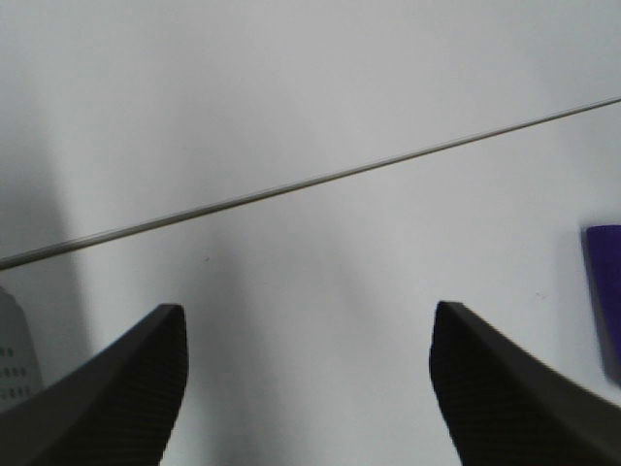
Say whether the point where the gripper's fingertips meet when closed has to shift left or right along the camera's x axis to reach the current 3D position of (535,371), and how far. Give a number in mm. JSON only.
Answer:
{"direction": "right", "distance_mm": 40}

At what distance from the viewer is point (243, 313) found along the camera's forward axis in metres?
0.330

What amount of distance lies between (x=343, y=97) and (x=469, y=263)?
0.163 meters

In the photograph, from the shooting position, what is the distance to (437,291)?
13.85 inches

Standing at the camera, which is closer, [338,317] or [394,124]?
[338,317]

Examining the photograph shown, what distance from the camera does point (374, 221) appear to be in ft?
1.186

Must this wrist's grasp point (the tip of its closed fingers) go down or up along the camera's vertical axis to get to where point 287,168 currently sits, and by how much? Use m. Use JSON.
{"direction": "up", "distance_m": 0.065}

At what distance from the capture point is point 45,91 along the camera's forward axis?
1.165 feet

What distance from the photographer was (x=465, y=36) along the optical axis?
0.421 metres

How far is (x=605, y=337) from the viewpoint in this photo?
14.09 inches

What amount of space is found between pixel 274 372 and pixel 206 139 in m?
0.176

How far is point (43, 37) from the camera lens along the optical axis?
0.367 m

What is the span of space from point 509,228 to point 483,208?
0.025 m

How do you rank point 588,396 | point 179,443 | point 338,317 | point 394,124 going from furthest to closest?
1. point 394,124
2. point 338,317
3. point 179,443
4. point 588,396

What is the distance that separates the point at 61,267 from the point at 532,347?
0.332 m

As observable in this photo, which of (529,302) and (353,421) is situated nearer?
(353,421)

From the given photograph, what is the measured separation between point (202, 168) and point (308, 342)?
5.78 inches

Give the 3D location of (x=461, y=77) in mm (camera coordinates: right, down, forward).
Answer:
(130, -114, 409)

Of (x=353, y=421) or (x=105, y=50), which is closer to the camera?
(x=353, y=421)

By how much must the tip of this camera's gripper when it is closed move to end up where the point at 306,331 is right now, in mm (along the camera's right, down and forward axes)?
(-2, 51, 211)

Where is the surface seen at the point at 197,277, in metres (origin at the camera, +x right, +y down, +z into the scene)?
(-0.077, 0.045, 0.332)

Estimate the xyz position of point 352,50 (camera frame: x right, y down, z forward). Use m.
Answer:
(0.037, -0.134, 0.402)

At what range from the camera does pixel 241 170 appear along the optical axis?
0.358m

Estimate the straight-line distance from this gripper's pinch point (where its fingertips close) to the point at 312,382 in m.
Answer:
0.218

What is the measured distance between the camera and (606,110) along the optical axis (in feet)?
1.382

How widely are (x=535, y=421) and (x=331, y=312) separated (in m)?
0.268

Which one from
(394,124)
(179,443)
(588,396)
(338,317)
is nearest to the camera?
(588,396)
